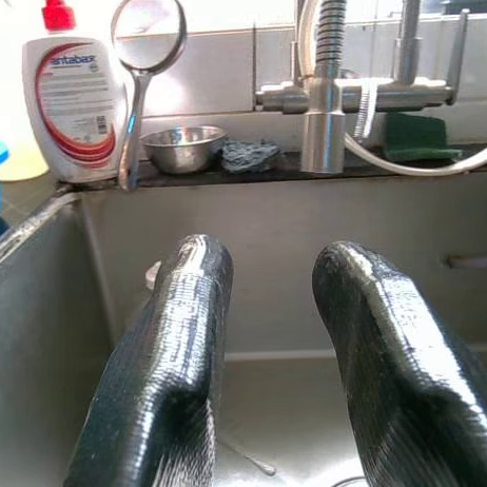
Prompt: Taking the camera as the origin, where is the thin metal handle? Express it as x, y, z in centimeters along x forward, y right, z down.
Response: 38.4, 19.6, -17.7

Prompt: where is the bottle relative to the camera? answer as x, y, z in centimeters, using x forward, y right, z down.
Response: 38.0, -15.6, -13.0

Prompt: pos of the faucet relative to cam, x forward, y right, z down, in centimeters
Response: 22.6, 4.1, -7.3

